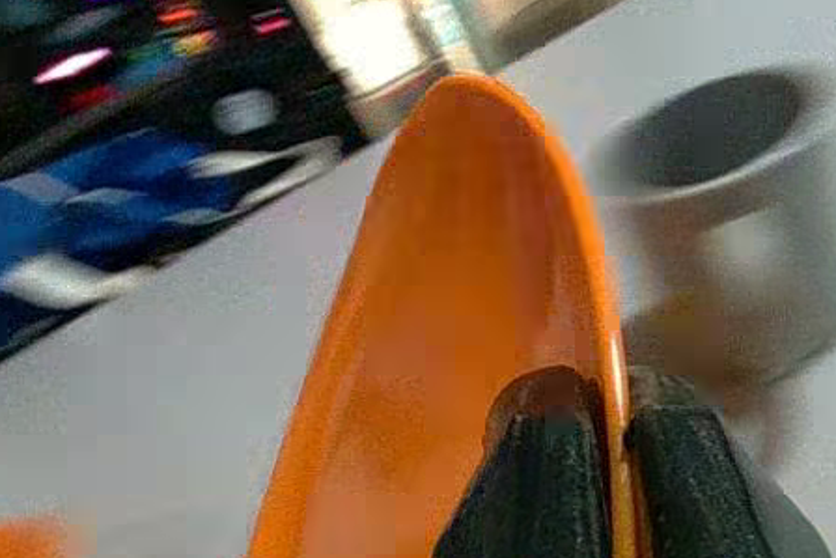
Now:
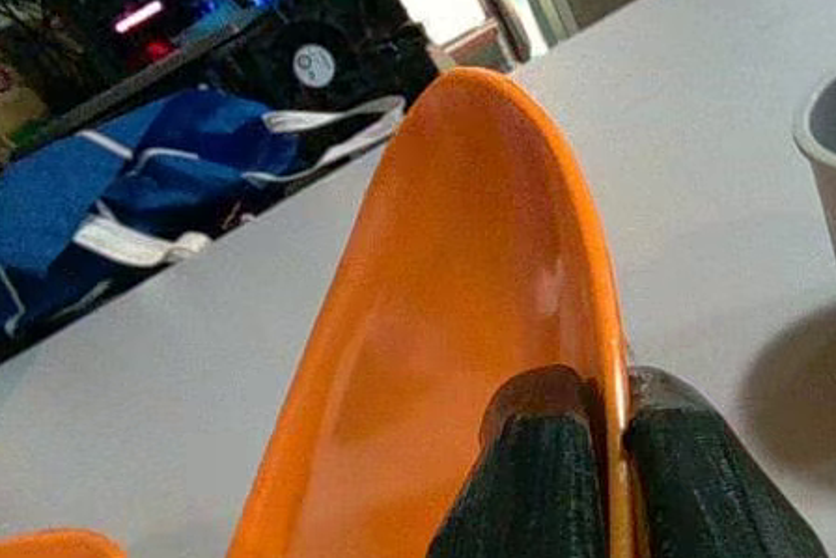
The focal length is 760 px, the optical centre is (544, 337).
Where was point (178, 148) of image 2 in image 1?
[112, 191]
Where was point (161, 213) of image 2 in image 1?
[95, 254]
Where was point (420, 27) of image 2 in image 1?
[348, 72]
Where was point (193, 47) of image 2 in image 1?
[125, 95]
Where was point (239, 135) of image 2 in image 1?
[173, 176]
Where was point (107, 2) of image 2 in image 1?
[35, 54]
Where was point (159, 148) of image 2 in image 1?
[94, 191]
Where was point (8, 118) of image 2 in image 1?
out of view
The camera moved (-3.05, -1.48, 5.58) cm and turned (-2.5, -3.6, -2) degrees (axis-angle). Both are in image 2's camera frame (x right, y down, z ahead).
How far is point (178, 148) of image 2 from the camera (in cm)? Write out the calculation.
Same point in image 1: (112, 191)
Lens distortion: small
Corrected for the turn = (112, 191) rotated by (2.5, 3.6, 2) degrees = (175, 148)
Parallax in x = 175 - 178 = -3 px, too small to triangulate
Depth ~ 77.7 cm
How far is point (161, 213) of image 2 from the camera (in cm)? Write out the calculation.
Same point in image 1: (95, 254)
Lens distortion: small
Corrected for the turn = (95, 254) rotated by (2.5, 3.6, 2) degrees = (158, 209)
Parallax in y = 209 - 213 = -4 px, too small to triangulate
Depth ~ 77.5 cm
